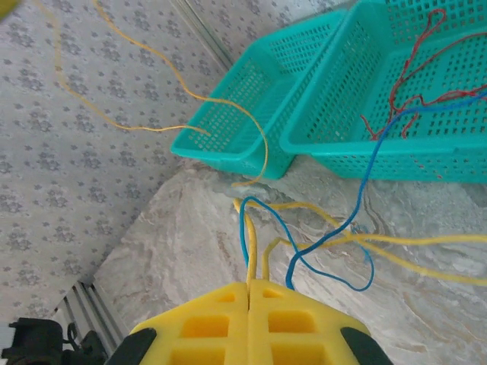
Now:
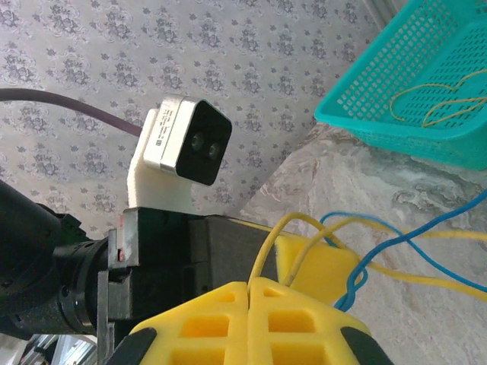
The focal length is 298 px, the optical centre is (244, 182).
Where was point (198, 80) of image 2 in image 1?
[68, 123]
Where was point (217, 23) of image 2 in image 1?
[84, 74]
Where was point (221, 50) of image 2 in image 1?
[89, 97]
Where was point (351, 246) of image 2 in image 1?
[201, 250]
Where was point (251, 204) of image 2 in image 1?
[130, 231]
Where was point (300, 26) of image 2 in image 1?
[162, 77]
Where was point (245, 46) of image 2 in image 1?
[113, 93]
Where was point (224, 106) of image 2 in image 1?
[98, 145]
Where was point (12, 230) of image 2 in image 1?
moved
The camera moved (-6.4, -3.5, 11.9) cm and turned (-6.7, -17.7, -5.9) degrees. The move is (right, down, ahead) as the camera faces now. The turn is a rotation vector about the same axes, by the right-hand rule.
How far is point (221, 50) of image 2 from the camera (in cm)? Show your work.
Match in image 1: (89, 97)
Lens distortion: small
With the camera's turn undone = (89, 97) rotated by (6.7, 17.7, 5.9) degrees = (199, 58)
Shift in x = 199 - 221 = -22 px
Pixels from centre = 199 - 244 = -45 px
Depth = (focal length * move right - pixels from centre * move ahead) / shift = (298 * (-6.4) - (-45) * 11.9) / (-22) = (-1907.2 - (-535.5)) / (-22) = -1371.7 / (-22) = 62.4 cm
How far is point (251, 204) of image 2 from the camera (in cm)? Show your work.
Match in image 1: (130, 231)
Lens distortion: small
With the camera's turn undone = (130, 231) rotated by (6.7, 17.7, 5.9) degrees = (225, 187)
Shift in x = 225 - 251 = -26 px
Pixels from centre = 225 - 244 = -19 px
Depth = (focal length * move right - pixels from centre * move ahead) / shift = (298 * (-6.4) - (-19) * 11.9) / (-26) = (-1907.2 - (-226.1)) / (-26) = -1681.1 / (-26) = 64.7 cm
